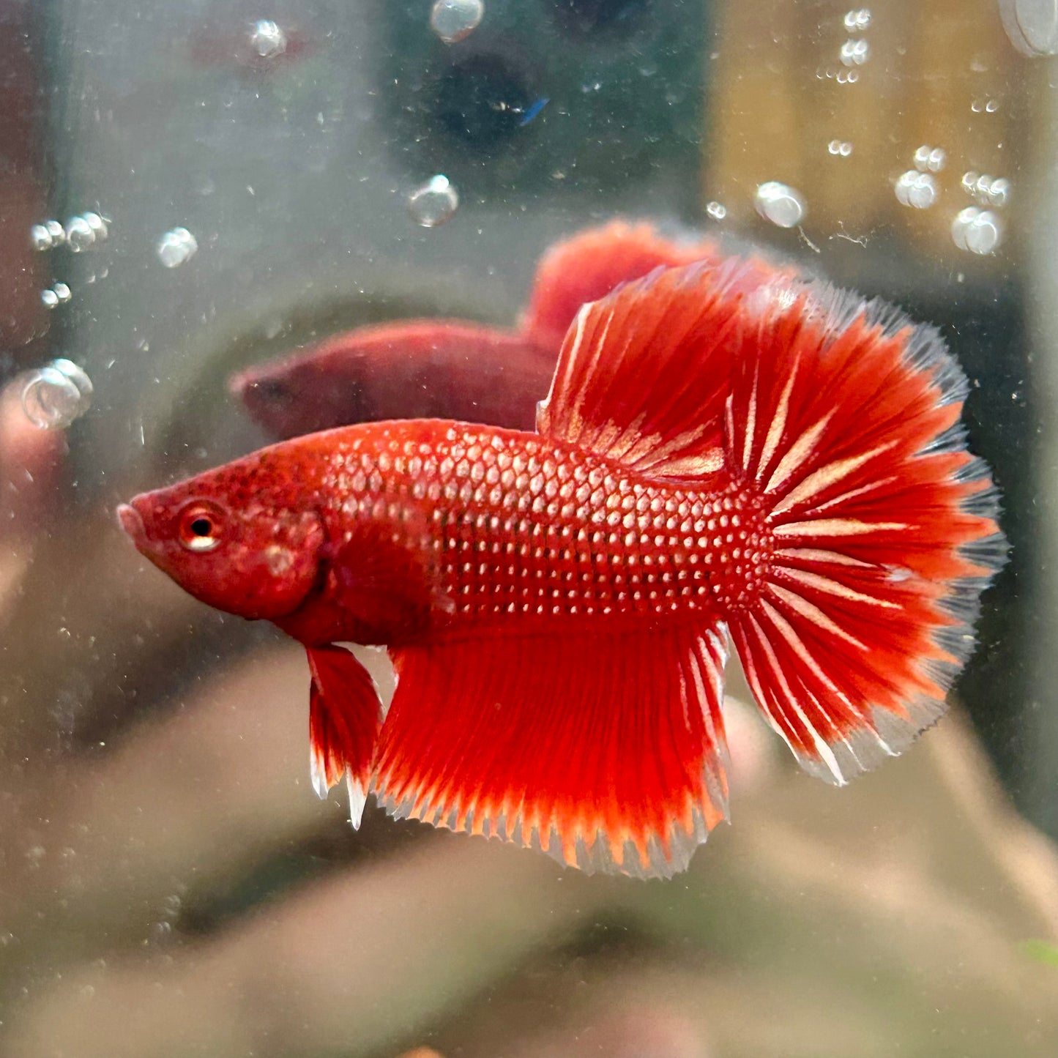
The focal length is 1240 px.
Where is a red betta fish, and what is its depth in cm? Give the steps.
Position in the image: (621, 566)
Edge pixels: (202, 598), (989, 484)
Span in the image = sqrt((989 - 202)**2 + (598 - 484)**2) = 795 px
True span ~ 4.6 cm
Depth = focal length * true span / span in the image = 1240 * 4.6 / 795 = 7.2 cm
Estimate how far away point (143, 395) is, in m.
0.086
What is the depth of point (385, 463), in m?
0.069
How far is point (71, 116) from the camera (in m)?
0.087
